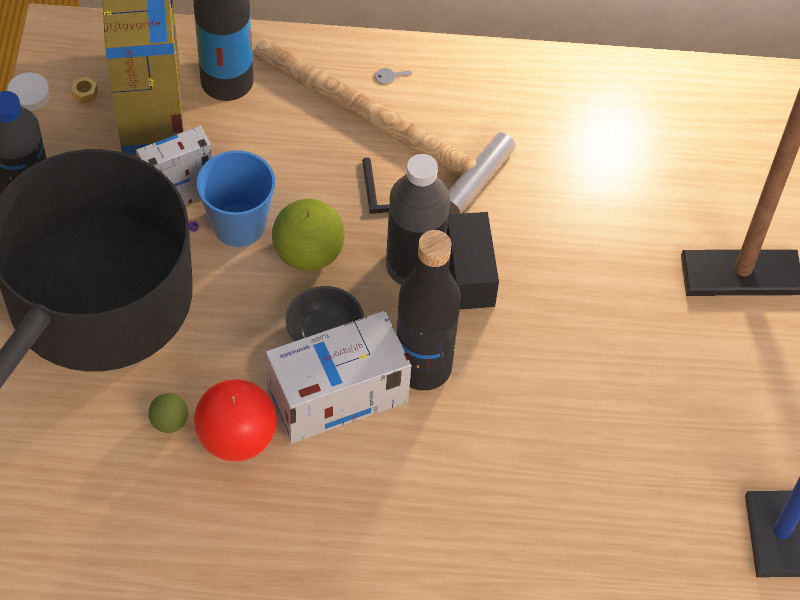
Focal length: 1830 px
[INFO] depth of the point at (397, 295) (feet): 6.3
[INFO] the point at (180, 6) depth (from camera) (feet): 8.1
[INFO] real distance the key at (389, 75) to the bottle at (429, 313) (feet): 1.4
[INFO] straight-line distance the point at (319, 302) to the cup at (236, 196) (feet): 0.5
